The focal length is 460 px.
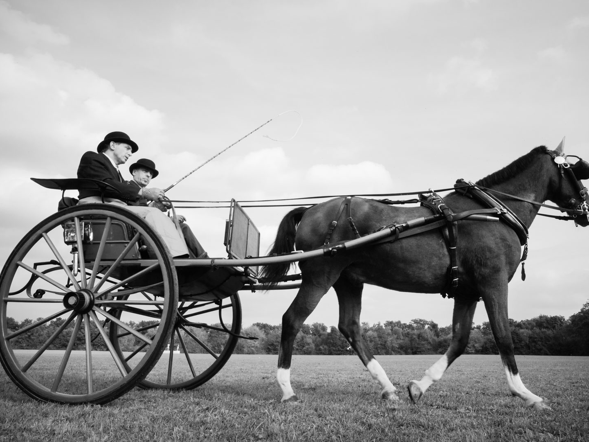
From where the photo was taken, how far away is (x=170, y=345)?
21.3 ft

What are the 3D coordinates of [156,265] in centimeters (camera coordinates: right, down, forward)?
(-148, 48, 502)

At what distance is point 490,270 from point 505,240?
0.45 m

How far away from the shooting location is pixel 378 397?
5.81 meters

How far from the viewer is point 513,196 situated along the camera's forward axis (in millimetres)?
6005

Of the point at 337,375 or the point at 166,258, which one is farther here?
the point at 337,375

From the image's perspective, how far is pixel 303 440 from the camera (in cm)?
358

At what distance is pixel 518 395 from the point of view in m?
5.05

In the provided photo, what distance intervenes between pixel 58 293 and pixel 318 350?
121 ft

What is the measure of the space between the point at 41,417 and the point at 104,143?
11.6 ft

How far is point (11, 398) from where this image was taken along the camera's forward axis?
5234 mm

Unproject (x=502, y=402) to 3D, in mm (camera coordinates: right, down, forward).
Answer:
(2393, 2096, 5292)

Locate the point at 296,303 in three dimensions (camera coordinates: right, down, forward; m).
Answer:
(0.03, 1.01, 5.66)

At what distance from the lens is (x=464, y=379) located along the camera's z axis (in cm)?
1005

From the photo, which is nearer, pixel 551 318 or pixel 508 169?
pixel 508 169

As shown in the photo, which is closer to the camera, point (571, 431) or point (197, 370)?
point (571, 431)

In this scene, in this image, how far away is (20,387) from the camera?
490 centimetres

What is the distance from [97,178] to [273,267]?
2.41 metres

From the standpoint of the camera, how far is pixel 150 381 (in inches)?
285

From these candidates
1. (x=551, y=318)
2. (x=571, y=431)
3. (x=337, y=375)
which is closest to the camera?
(x=571, y=431)

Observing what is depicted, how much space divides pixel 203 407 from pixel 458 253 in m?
3.35

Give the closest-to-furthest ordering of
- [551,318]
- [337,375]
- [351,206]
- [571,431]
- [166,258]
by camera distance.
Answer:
[571,431]
[166,258]
[351,206]
[337,375]
[551,318]

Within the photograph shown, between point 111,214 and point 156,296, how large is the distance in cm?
186
